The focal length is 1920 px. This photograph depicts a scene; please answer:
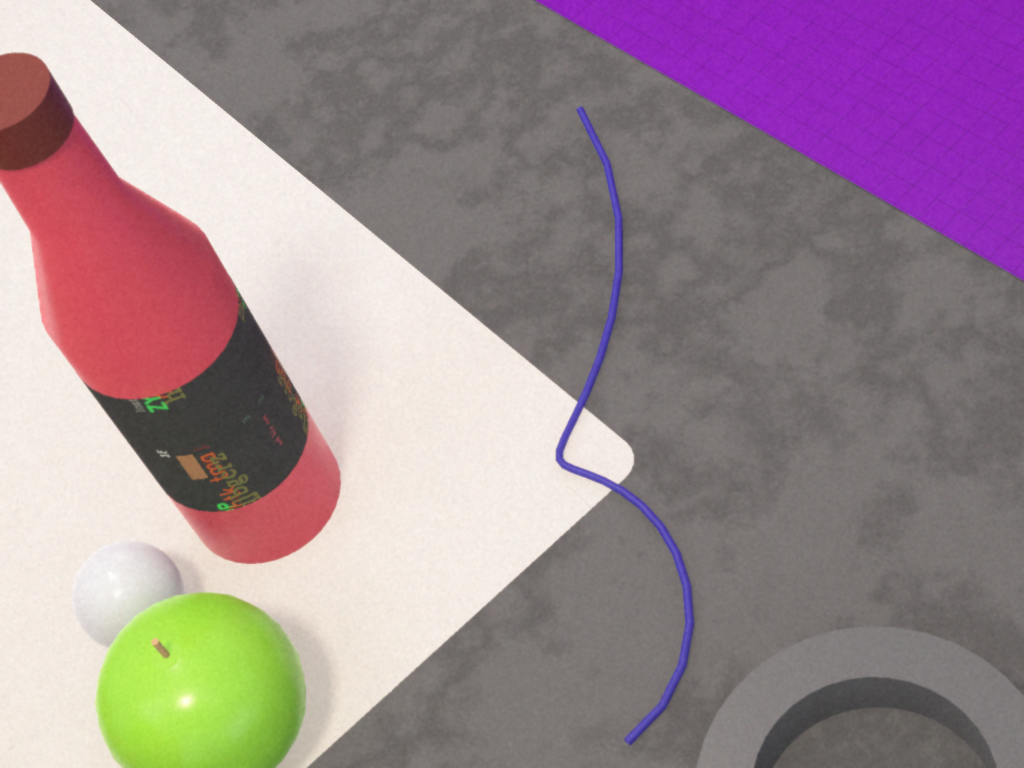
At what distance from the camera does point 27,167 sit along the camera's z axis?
1.807ft

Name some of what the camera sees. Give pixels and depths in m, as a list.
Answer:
- ball (122, 587): 0.677 m

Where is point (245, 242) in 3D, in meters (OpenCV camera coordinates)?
(-0.112, -0.060, 0.806)

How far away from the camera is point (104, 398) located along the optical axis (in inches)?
24.84

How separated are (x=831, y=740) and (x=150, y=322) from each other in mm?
259

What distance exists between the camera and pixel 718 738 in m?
0.612

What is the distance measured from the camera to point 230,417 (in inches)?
25.42

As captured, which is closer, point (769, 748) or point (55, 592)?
point (769, 748)

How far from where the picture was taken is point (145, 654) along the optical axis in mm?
629

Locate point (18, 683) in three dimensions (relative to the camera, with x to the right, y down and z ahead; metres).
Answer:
(-0.183, 0.111, 0.711)

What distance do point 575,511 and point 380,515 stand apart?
0.244ft

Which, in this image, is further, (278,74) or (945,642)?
(278,74)

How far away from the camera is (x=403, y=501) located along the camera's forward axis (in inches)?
28.23

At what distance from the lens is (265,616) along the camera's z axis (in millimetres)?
649

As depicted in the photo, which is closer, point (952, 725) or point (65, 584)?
point (952, 725)

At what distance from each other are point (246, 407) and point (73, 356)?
6.5 centimetres

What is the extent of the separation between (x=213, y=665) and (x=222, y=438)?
0.078 meters

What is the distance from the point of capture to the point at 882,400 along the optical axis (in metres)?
0.695
